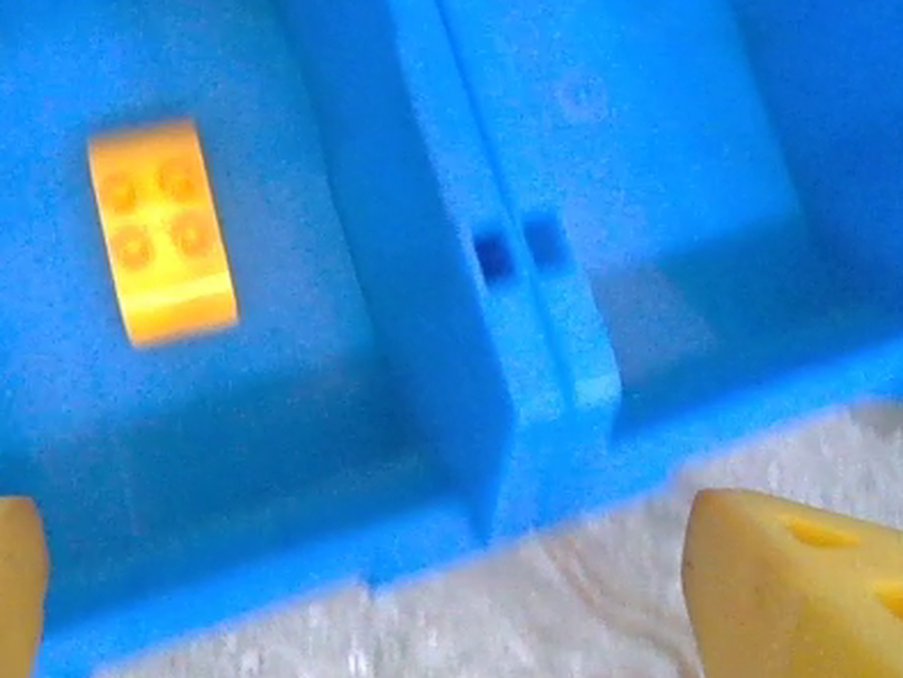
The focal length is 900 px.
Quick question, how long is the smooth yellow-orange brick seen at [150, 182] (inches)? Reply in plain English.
Maybe 2.4in.
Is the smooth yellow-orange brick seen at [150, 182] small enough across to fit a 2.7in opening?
Yes
